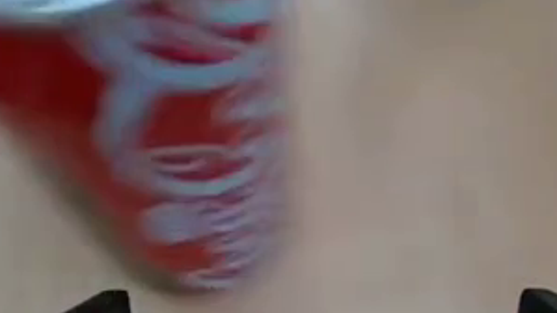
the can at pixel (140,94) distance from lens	10.5 cm.
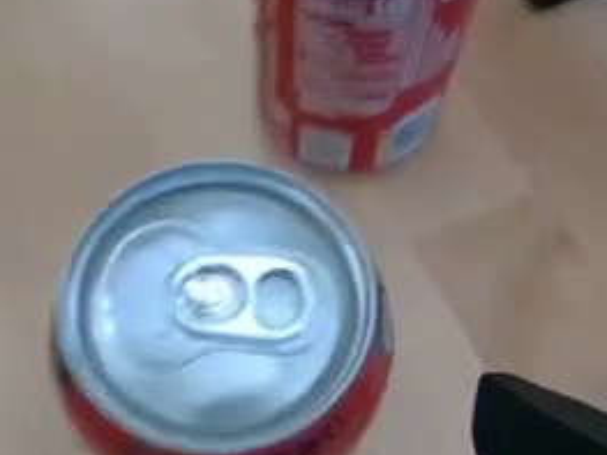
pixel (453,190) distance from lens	28.4 cm.
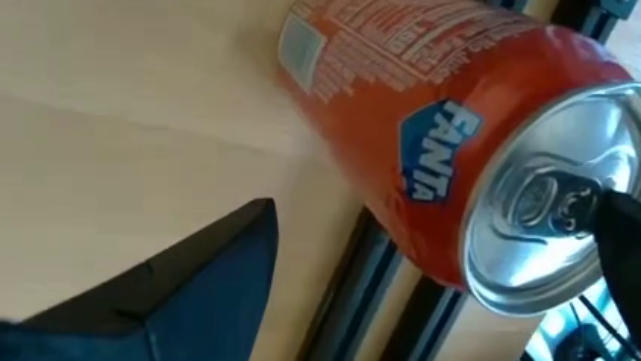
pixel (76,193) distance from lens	18.9 cm.
